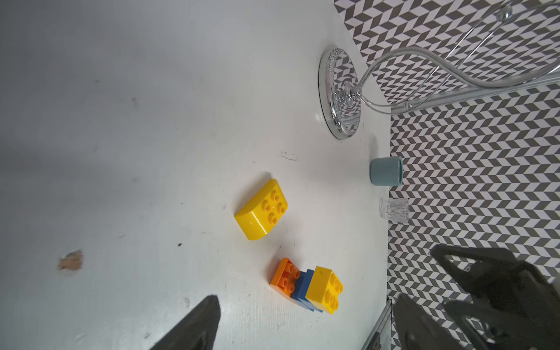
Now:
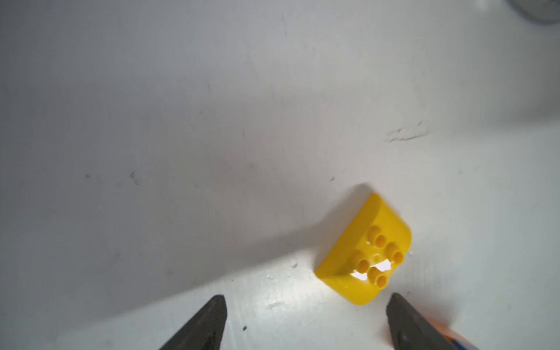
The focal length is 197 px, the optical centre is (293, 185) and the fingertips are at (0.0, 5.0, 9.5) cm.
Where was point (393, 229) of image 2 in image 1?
[281, 196]
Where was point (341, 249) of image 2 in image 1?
[255, 201]
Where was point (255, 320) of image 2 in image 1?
[189, 240]
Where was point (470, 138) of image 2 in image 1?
[312, 172]
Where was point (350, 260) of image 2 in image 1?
[261, 204]
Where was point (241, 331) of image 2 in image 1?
[177, 246]
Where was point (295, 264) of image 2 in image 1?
[224, 206]
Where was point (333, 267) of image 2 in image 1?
[250, 208]
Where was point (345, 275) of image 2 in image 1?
[256, 212]
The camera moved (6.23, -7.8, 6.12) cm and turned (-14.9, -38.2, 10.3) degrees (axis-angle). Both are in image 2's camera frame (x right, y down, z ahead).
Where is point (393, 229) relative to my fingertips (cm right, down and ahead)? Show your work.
Same point in image 1: (281, 196)
Lens distortion: small
With the camera's turn undone = (281, 196) rotated by (14.9, 38.2, -10.3) degrees = (428, 127)
Disparity in y = 127 - 229 = -102 px
Pixels from centre = 127 - 185 = -58 px
Depth = (focal length × move down - pixels from centre × move ahead) / disparity = (197 × (-7.8) - (-58) × 6.12) / (-102) = (-1536.6 - (-354.96)) / (-102) = -1181.64 / (-102) = 11.6 cm
Right of the camera ≈ 5.8 cm
Down from the camera ≈ 2.4 cm
From the fingertips = (right, down, depth) - fingertips = (5.8, 2.4, 11.6) - (0.0, 5.0, 9.5) = (5.8, -2.6, 2.1) cm
Is that point where the fingertips would close? no
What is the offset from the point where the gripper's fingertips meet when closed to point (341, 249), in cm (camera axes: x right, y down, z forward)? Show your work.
Same point in image 1: (255, 201)
Lens distortion: small
With the camera's turn undone = (255, 201) rotated by (14.9, 38.2, -10.3) degrees = (394, 141)
Disparity in y = 141 - 249 = -108 px
Pixels from centre = 141 - 185 = -44 px
Depth = (focal length × move down - pixels from centre × move ahead) / disparity = (197 × (-7.8) - (-44) × 6.12) / (-108) = (-1536.6 - (-269.28)) / (-108) = -1267.32 / (-108) = 11.7 cm
Right of the camera ≈ 2.8 cm
Down from the camera ≈ 3.6 cm
From the fingertips = (right, down, depth) - fingertips = (2.8, 3.6, 11.7) - (0.0, 5.0, 9.5) = (2.8, -1.4, 2.2) cm
Is that point where the fingertips would close? no
